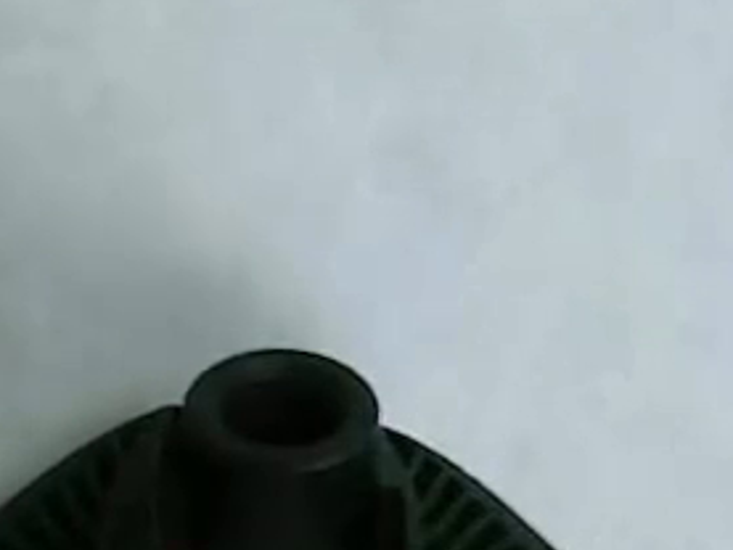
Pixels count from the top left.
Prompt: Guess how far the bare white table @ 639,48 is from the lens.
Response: 14.3 cm

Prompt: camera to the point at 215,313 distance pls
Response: 13.6 cm

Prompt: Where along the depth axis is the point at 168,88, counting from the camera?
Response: 13.5 cm

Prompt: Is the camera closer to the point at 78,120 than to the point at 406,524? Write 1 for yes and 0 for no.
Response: 0

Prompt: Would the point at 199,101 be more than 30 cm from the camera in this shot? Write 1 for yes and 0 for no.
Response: 0

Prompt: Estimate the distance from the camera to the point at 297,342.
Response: 13.6 cm

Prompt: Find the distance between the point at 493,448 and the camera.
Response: 13.9 cm

